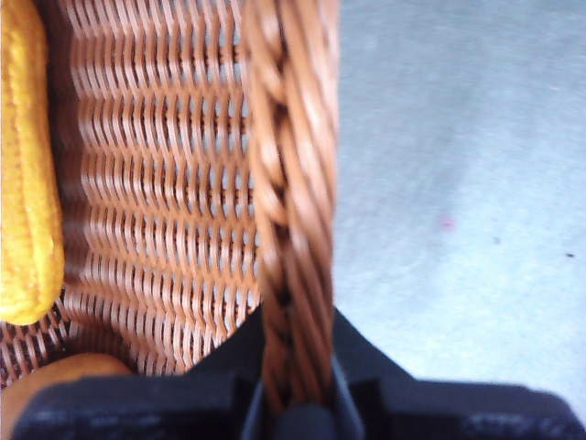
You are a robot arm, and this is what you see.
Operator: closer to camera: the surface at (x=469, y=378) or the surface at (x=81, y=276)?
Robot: The surface at (x=81, y=276) is closer to the camera.
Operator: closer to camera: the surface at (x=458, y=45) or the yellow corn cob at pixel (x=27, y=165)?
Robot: The yellow corn cob at pixel (x=27, y=165) is closer to the camera.
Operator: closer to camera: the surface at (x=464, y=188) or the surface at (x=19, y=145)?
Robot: The surface at (x=19, y=145) is closer to the camera.
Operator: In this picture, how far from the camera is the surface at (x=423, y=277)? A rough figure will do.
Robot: Its depth is about 309 millimeters.
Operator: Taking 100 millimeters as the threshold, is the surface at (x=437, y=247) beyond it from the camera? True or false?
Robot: True.
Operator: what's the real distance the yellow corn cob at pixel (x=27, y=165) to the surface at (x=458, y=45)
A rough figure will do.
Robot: Estimated: 269 millimeters.
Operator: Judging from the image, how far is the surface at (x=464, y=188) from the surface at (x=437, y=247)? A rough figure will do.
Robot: Roughly 47 millimeters in a straight line.
